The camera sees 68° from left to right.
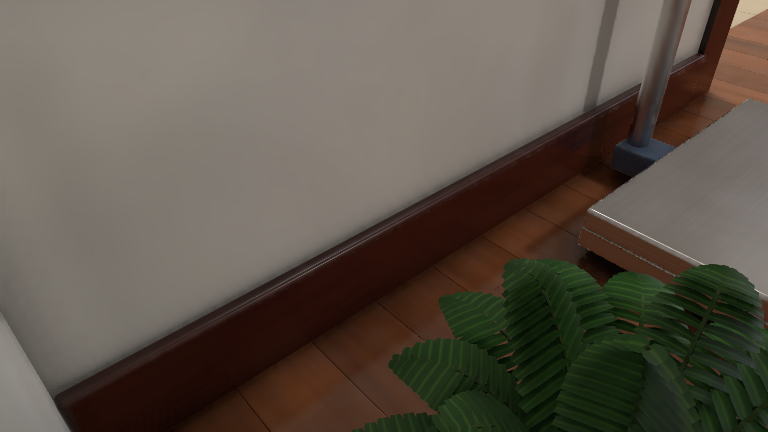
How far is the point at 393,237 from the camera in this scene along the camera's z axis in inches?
24.85

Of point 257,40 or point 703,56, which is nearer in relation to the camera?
point 257,40

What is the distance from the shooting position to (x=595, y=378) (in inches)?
8.87

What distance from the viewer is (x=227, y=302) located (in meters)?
0.535

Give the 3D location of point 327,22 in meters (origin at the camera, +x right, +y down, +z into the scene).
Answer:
(-0.046, -0.159, 0.470)

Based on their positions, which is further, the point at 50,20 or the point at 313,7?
the point at 313,7

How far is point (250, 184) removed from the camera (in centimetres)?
49.1

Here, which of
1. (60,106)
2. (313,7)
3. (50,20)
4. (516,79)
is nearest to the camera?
(50,20)

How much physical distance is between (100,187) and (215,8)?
0.493ft

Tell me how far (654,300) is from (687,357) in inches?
2.24

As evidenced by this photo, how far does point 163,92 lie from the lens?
1.327 feet

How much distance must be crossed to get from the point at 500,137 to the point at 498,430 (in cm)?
51.2

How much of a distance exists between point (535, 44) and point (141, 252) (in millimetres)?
493

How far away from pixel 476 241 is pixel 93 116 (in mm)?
500

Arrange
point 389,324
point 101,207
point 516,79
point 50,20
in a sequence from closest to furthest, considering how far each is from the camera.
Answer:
point 50,20, point 101,207, point 389,324, point 516,79

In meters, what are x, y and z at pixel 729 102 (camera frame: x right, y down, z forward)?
(0.648, -0.213, 1.072)

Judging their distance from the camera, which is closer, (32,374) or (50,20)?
(50,20)

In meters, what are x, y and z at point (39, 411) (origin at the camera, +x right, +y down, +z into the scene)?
(-0.180, 0.102, 0.299)

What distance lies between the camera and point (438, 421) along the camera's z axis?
253 mm

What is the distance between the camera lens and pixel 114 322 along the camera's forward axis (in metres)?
0.462

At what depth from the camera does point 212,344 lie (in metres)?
0.521

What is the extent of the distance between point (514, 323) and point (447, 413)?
0.184 feet

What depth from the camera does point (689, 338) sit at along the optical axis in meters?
0.306
